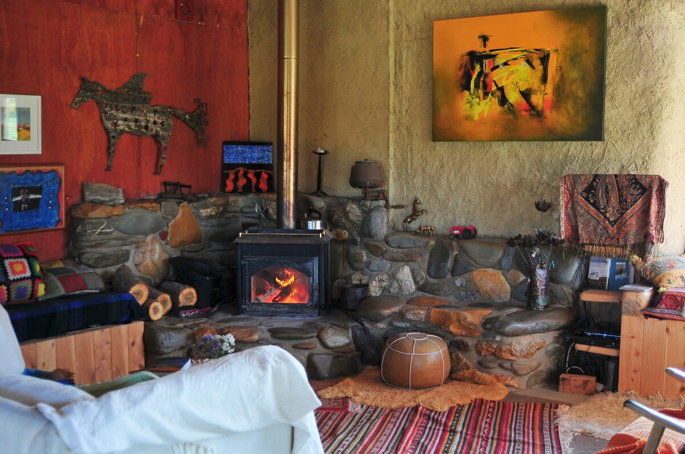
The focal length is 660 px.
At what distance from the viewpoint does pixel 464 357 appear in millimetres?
4512

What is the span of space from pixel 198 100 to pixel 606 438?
12.7 ft

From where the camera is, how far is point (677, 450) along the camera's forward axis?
2.39 m

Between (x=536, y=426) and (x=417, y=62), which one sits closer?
(x=536, y=426)

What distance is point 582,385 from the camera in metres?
4.21

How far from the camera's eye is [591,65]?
4.46 metres

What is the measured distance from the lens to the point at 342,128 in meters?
5.31

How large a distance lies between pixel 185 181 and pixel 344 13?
186 cm

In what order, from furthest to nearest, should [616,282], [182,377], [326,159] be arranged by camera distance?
[326,159] > [616,282] > [182,377]

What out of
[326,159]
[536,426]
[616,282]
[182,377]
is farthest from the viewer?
[326,159]

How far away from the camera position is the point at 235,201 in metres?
5.43

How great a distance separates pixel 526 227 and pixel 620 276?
2.35ft

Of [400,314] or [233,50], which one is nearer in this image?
[400,314]

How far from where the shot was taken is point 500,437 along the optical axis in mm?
3604

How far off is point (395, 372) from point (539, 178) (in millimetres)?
1735

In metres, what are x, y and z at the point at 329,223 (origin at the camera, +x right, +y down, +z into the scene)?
(-0.11, -0.03, 5.25)

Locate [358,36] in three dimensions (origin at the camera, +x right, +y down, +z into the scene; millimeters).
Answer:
(123, -1494, 5188)

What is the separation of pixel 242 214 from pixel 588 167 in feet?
8.90

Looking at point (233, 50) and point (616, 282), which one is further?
point (233, 50)

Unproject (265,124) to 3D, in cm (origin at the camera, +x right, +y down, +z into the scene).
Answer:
(-67, -90, 576)

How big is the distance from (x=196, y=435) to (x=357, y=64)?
3905 millimetres

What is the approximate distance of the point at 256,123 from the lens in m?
5.79

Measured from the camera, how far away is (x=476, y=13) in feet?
15.8
